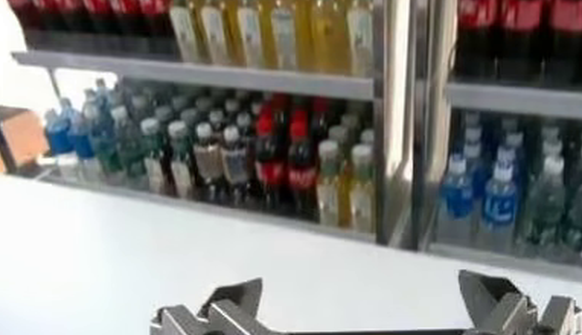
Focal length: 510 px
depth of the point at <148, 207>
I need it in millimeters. 468
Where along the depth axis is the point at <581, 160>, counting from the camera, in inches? 32.6
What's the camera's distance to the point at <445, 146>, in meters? 0.971
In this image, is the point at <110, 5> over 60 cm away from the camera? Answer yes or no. Yes
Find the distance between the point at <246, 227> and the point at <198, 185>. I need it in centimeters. 79.9
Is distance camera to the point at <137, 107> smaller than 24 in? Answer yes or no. No
